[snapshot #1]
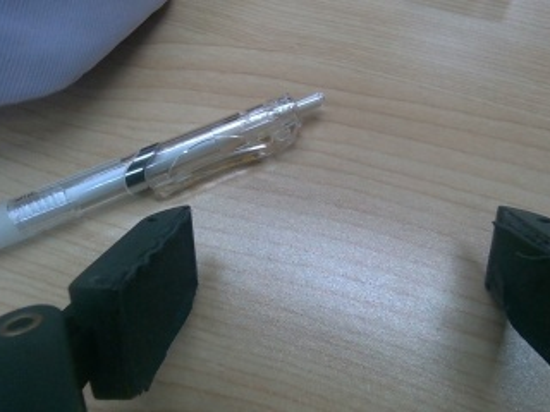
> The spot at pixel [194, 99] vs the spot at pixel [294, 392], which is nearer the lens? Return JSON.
{"result": "spot at pixel [294, 392]"}
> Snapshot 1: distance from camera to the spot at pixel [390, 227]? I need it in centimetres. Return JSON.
{"result_cm": 10.6}
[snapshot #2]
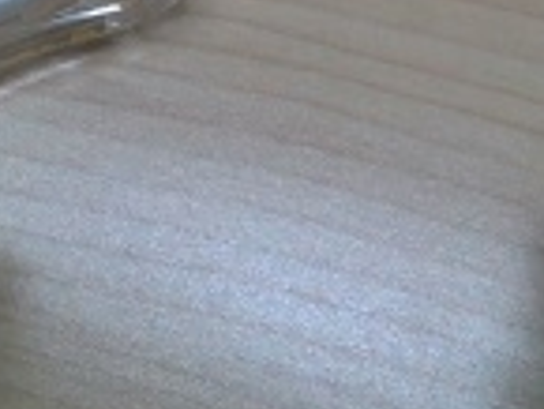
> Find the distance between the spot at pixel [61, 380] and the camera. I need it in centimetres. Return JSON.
{"result_cm": 9.8}
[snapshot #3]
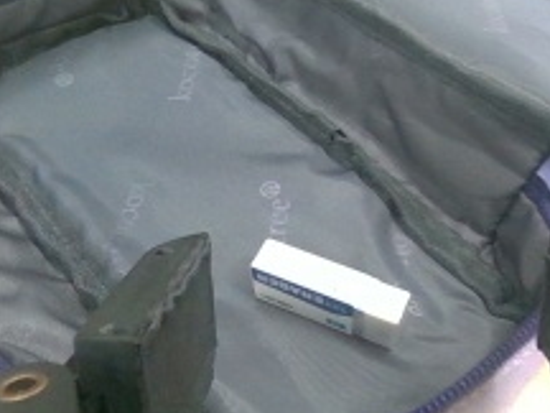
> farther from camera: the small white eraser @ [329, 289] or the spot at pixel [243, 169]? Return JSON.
{"result": "spot at pixel [243, 169]"}
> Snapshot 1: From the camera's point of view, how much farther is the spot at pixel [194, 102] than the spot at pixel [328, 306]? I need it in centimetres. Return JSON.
{"result_cm": 3.6}
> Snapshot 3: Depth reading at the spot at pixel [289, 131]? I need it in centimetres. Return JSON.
{"result_cm": 20.2}
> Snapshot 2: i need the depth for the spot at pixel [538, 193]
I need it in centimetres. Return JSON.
{"result_cm": 11.1}
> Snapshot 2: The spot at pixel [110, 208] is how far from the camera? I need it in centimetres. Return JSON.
{"result_cm": 10.6}
